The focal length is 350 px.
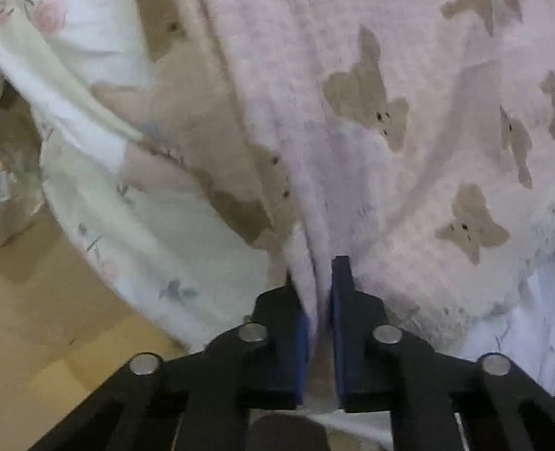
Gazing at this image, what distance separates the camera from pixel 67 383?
0.450 meters

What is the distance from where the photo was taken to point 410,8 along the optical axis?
0.143 m

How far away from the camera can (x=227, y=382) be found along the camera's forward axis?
7.0 cm

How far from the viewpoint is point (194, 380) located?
2.82 inches

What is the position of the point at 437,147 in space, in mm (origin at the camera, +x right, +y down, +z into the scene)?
(76, -36, 152)

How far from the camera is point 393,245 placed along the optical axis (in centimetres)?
14.4

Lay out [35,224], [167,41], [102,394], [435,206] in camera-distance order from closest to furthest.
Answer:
[102,394], [167,41], [435,206], [35,224]

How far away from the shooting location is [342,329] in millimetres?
88

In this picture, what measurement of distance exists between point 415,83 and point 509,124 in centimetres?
7.1

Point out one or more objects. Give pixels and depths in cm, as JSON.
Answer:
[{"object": "pants", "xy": [372, 50], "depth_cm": 13.7}]

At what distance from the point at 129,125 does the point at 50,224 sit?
52.4 centimetres

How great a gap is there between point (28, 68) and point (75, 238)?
0.113 m

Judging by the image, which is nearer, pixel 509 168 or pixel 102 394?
pixel 102 394

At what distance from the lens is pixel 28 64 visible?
0.130 meters

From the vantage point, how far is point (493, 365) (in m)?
0.066

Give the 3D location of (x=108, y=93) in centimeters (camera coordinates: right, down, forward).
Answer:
(-7.2, -5.2, 12.8)

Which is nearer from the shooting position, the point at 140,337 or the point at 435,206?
the point at 435,206

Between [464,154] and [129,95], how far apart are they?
0.159m
